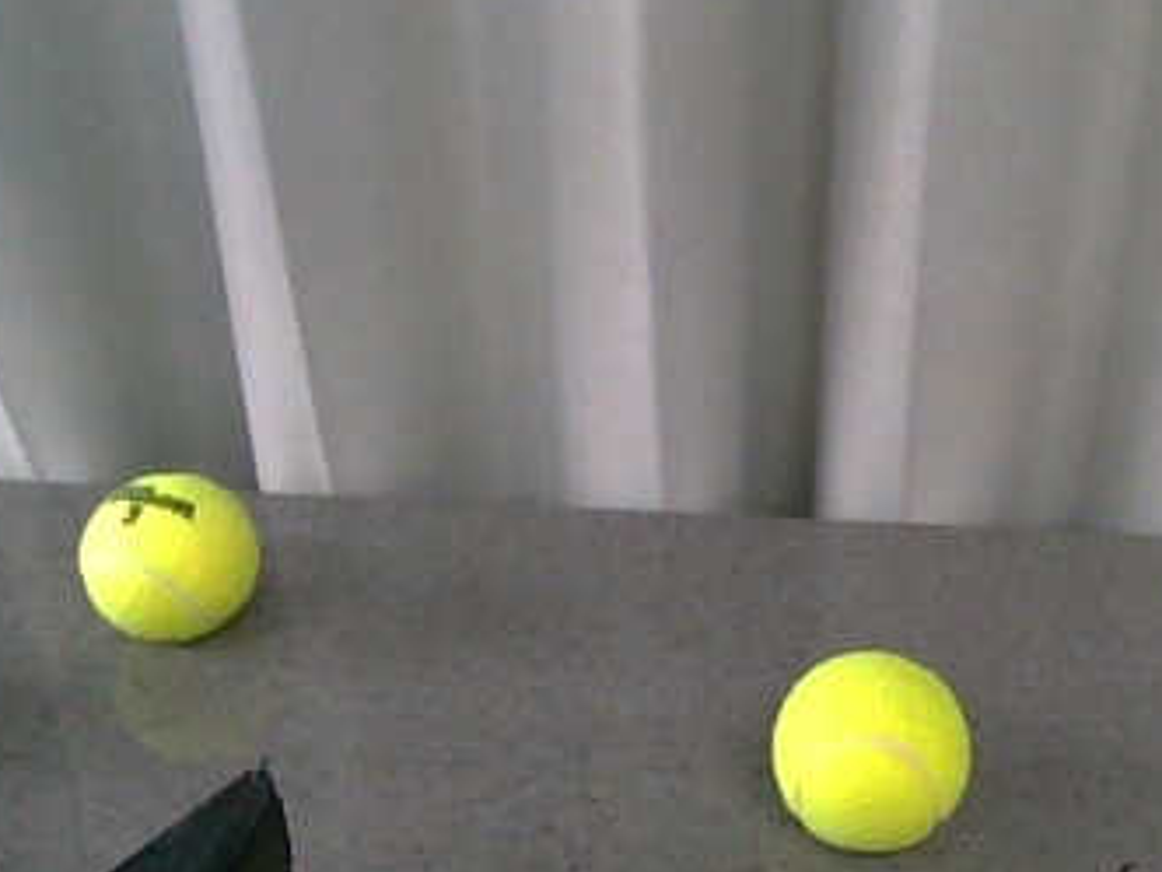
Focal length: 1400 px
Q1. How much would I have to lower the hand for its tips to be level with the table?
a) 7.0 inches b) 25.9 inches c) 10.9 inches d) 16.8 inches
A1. c

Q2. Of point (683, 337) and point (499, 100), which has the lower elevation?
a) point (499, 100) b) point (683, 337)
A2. b

